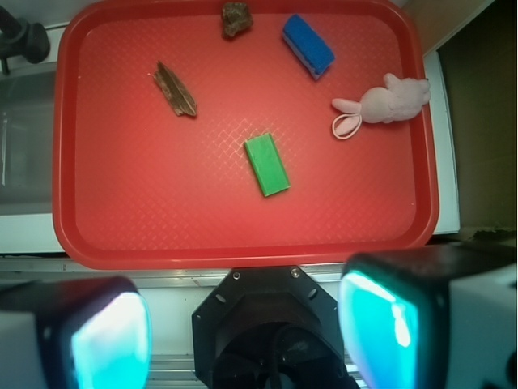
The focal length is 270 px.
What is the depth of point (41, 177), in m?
0.285
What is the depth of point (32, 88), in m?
0.288
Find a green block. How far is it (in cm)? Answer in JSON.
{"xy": [265, 164], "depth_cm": 26.7}
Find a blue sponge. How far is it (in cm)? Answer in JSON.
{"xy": [307, 45], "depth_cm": 27.1}
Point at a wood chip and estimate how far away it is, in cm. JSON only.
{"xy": [176, 89], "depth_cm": 27.5}
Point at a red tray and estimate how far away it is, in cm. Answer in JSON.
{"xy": [162, 210], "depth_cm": 27.3}
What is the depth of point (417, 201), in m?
0.278
